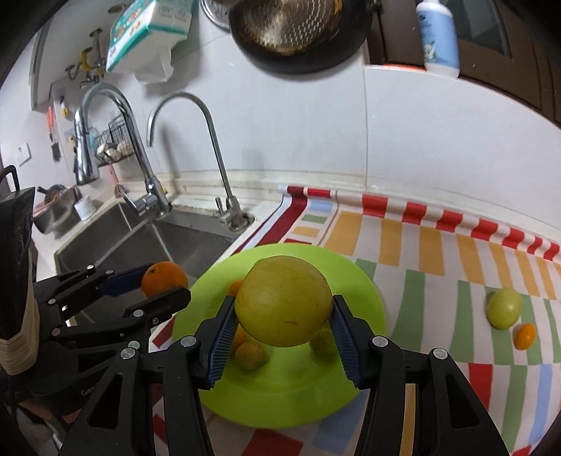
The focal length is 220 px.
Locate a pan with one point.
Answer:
(298, 35)

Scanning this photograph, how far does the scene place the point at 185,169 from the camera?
1.719 feet

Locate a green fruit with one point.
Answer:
(505, 308)

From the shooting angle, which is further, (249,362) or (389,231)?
(389,231)

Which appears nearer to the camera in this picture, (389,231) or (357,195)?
(389,231)

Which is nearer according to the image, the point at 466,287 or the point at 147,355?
the point at 147,355

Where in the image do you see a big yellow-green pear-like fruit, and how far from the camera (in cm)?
[284, 303], 9.2 cm

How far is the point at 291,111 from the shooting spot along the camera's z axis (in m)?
0.32

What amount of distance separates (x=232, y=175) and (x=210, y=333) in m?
0.43

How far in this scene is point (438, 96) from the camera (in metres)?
0.19

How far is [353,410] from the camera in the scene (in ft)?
0.44

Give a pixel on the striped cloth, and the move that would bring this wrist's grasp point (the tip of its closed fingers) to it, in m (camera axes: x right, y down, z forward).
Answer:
[438,253], offset (0.223, -0.019, 0.127)

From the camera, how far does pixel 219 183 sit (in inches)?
18.82

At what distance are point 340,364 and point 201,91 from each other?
513 millimetres

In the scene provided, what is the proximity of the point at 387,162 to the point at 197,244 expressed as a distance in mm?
366

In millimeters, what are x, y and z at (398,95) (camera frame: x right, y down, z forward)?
(164, -208, 223)

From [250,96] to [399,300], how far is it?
395 mm

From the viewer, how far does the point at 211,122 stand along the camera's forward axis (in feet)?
0.93

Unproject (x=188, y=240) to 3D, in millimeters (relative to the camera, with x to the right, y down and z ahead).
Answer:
(-193, -3, 407)

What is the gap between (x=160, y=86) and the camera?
0.37 m

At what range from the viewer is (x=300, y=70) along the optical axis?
0.25m
